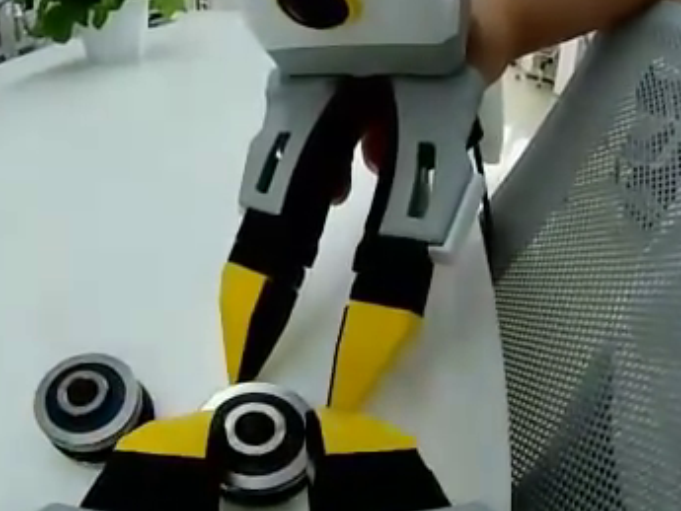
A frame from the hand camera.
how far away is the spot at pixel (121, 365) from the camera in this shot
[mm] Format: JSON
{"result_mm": 135}
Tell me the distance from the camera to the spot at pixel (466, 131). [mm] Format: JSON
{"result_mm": 133}
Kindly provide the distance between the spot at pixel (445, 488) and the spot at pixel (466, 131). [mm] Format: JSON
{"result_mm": 124}
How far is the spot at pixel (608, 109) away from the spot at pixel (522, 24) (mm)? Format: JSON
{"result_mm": 71}
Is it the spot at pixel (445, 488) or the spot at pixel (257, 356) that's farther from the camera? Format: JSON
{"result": "spot at pixel (257, 356)"}
